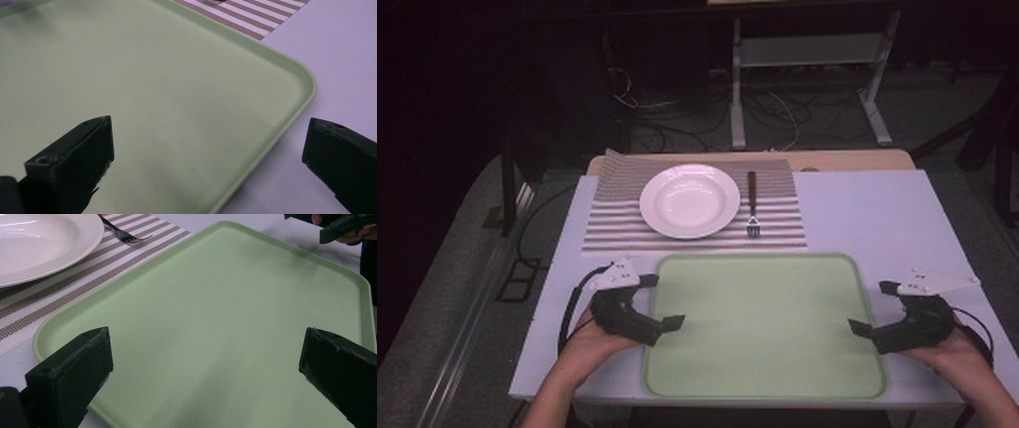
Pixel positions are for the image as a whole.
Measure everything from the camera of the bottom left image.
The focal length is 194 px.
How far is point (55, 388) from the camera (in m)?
0.055
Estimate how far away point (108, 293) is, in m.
0.205
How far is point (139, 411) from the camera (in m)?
0.139
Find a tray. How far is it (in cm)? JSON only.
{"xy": [231, 311], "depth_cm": 22.3}
